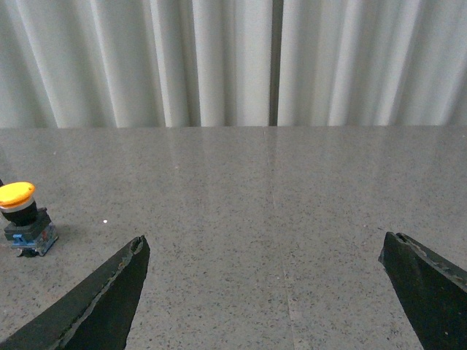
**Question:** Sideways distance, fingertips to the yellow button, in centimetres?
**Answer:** 22.7 left

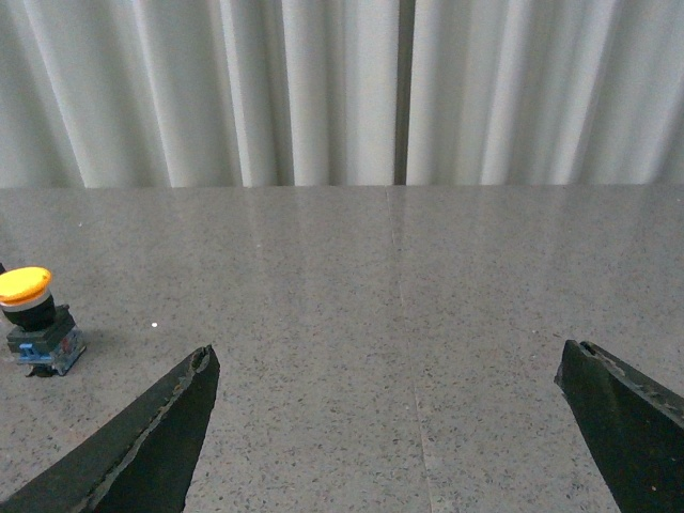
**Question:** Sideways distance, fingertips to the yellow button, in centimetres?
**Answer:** 22.5 left

